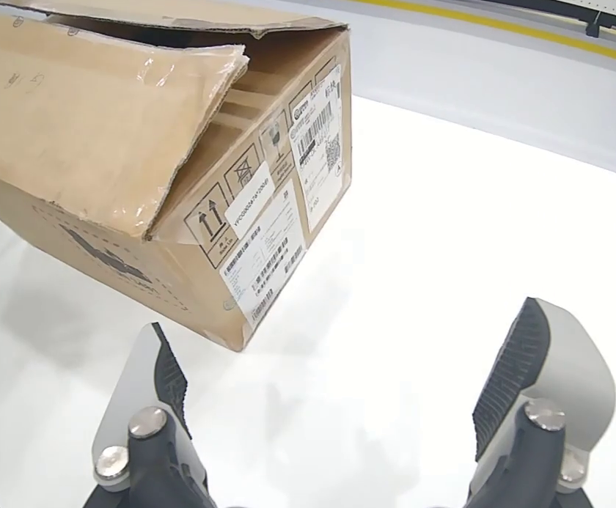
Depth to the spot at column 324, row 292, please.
~35.1 cm

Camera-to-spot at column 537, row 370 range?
~7.3 cm

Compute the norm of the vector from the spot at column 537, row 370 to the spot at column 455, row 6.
~246.7 cm

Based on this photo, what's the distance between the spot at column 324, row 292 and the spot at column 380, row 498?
~18.2 cm

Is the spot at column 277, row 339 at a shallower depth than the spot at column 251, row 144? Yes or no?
no

